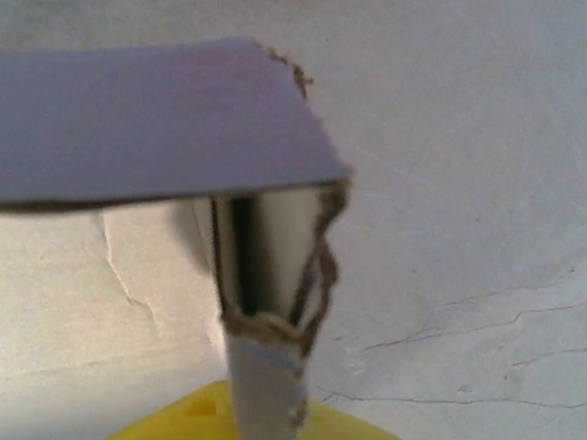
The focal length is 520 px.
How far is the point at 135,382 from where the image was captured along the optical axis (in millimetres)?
133

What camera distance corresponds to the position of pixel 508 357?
0.545 ft

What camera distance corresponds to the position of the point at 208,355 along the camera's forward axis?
0.137 metres

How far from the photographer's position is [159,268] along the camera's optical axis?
12.8 cm

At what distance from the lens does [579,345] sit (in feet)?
0.568

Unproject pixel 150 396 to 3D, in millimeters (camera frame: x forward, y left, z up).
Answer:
(135, 38, -47)

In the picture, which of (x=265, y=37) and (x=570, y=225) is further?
(x=570, y=225)

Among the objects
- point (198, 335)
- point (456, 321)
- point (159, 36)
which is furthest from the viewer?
point (456, 321)

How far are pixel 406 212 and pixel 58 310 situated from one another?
0.093m

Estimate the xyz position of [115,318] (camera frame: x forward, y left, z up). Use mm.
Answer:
(127, 45, -25)

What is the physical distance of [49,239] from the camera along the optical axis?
118mm

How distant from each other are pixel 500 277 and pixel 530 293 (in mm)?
13

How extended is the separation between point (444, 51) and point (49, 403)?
13.5 centimetres

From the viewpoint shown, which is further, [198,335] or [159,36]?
[198,335]

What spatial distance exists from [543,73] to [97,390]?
145mm

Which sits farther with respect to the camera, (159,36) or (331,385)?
(331,385)

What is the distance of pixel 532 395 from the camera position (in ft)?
0.566

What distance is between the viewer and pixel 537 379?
0.172m

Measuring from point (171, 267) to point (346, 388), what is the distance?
6.3 centimetres

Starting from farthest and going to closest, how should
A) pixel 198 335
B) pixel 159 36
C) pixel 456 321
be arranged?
pixel 456 321 → pixel 198 335 → pixel 159 36

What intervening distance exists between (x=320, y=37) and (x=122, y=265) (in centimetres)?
7.3

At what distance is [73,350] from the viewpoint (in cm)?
12.6

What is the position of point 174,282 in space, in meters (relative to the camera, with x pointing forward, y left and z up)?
(0.130, 0.030, -0.016)
